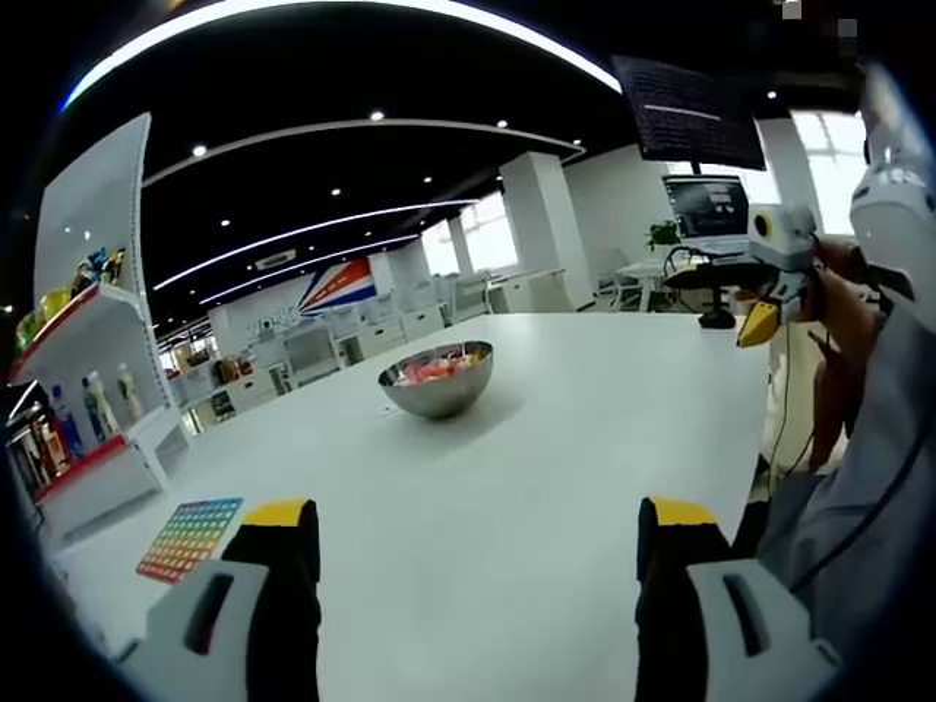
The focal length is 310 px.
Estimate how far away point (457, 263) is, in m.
5.89
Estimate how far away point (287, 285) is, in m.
5.88
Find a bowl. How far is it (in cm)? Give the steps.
Position in the image: (440, 398)
Endpoints: (389, 398), (491, 367)
Apparent size = √((491 − 389)² + (398 − 367)²) = 107 px
Physical size ≈ 16.6 cm
Depth = focal length × physical size ÷ apparent size = 310 × 16.6 ÷ 107 = 48.1 cm
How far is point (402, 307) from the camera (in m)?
2.70
